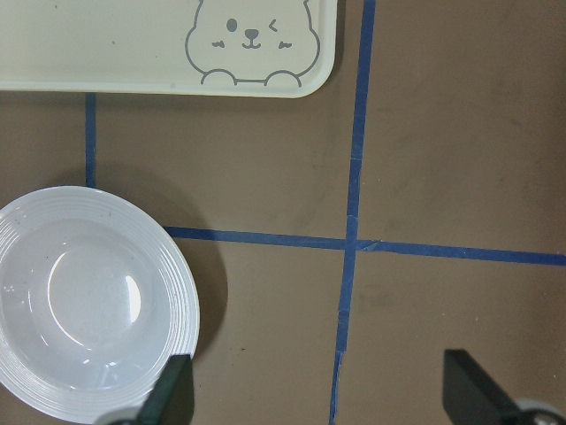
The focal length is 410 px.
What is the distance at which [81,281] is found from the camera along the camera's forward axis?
38.8 cm

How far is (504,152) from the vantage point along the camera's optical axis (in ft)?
1.14

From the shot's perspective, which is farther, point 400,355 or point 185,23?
point 400,355

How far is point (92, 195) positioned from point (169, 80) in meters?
0.12

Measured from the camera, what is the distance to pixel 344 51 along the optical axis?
0.35 meters

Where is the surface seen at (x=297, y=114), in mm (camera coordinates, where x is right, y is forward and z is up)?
(8, 357, 83)

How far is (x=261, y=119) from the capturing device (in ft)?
1.18

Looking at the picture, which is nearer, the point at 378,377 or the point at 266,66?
the point at 266,66

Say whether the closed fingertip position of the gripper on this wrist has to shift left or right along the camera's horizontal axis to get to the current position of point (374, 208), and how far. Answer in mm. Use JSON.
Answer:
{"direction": "right", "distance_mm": 65}

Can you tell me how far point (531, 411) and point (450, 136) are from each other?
0.28 meters

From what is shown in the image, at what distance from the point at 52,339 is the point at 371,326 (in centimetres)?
30.6

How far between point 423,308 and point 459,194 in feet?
0.35

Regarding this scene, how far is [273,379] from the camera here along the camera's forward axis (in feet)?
1.29

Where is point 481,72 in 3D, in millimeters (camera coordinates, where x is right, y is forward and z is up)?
(160, 338, 114)

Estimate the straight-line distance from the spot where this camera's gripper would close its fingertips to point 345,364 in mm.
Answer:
244

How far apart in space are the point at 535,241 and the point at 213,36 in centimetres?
33.0

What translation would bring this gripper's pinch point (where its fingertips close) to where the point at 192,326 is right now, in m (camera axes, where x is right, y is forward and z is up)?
(-0.095, 0.199, -0.042)

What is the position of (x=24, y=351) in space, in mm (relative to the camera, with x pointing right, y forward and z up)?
(-251, 386, -135)

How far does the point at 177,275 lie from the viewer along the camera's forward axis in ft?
1.16

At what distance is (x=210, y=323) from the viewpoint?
0.39 metres

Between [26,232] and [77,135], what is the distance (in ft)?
0.32

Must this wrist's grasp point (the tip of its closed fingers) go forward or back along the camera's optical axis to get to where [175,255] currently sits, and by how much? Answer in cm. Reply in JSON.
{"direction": "forward", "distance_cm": 19.1}

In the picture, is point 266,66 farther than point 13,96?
No

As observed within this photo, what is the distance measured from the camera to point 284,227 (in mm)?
371

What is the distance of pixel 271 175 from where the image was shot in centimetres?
36.6
